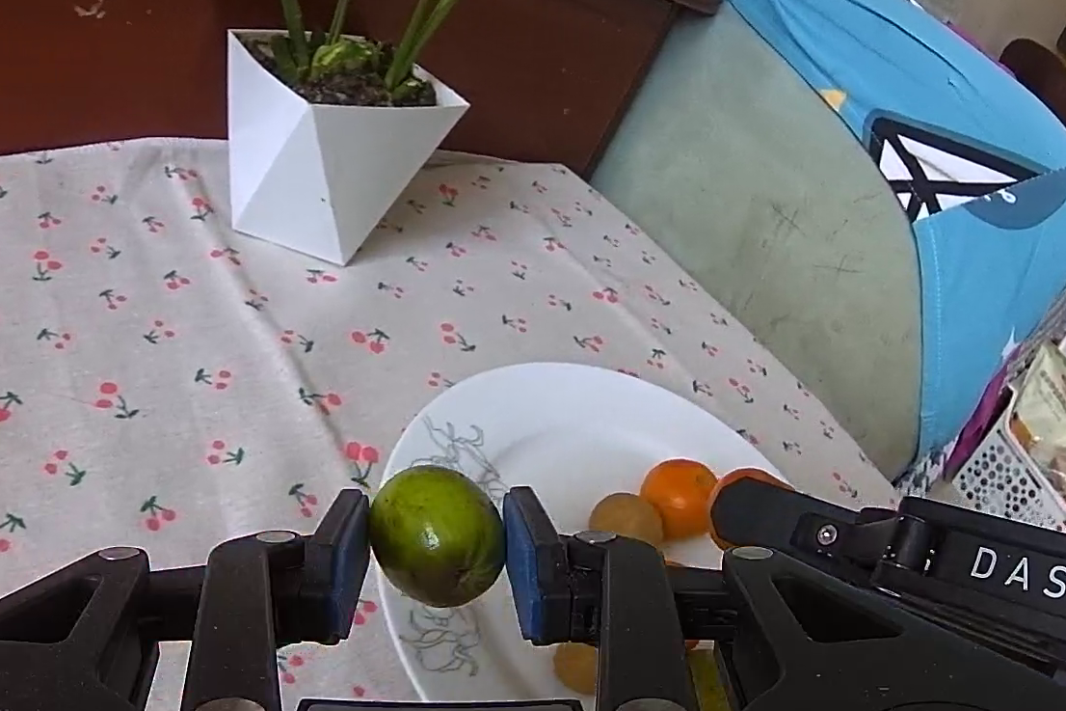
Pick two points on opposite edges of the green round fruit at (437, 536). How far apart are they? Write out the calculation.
Actual span ≈ 3.1 cm
Opposite edges: (404, 469), (470, 601)
Span in the image = √((470 - 404)² + (601 - 469)²) = 148 px
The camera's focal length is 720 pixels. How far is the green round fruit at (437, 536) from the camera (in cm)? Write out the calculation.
Depth = focal length · actual span / span in the image = 720 · 3.1 / 148 = 15.1 cm
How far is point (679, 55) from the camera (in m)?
0.485
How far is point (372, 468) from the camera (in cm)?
25.0
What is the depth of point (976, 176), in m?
0.328
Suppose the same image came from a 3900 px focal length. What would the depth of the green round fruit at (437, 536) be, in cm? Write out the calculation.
Depth = focal length · actual span / span in the image = 3900 · 3.1 / 148 = 81.7 cm
